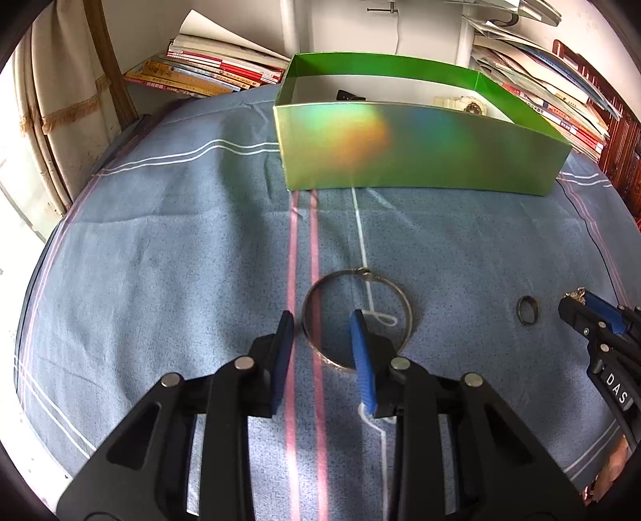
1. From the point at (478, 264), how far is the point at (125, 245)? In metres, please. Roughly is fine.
0.28
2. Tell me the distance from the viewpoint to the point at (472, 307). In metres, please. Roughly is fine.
0.13
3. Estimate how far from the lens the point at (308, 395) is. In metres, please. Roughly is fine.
0.11
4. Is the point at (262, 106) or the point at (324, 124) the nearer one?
point at (324, 124)
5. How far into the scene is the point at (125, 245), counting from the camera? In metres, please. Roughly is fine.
0.17
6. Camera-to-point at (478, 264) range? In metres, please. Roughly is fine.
0.14
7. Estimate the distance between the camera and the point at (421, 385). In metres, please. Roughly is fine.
0.06
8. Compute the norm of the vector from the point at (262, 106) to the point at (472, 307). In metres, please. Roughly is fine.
0.34
